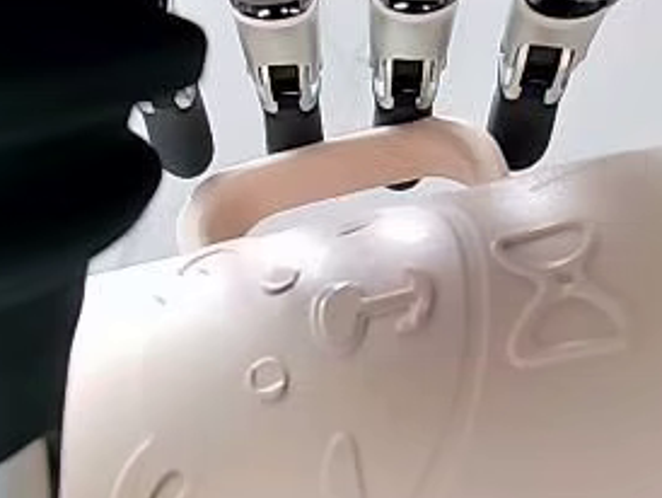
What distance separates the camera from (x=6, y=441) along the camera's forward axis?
67 millimetres

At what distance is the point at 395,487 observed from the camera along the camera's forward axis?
9.5 cm

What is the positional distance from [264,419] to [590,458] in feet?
0.137

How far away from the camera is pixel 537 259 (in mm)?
99

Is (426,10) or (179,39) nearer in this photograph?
(179,39)

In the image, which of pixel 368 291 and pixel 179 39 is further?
pixel 368 291

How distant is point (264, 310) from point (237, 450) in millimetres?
19

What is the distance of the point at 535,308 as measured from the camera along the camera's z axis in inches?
3.81

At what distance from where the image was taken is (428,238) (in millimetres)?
103

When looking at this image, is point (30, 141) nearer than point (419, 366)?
Yes

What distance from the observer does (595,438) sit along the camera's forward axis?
0.092 meters

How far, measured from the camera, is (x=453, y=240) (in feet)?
0.334

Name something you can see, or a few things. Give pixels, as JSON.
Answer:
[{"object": "handle", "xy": [329, 177]}]

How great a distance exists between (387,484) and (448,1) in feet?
0.283

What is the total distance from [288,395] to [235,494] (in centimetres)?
1.5

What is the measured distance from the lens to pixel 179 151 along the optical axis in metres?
0.171

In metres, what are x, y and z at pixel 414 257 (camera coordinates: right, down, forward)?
(0.011, 0.001, 0.103)

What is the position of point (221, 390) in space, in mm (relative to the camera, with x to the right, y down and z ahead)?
(-15, 20, 104)
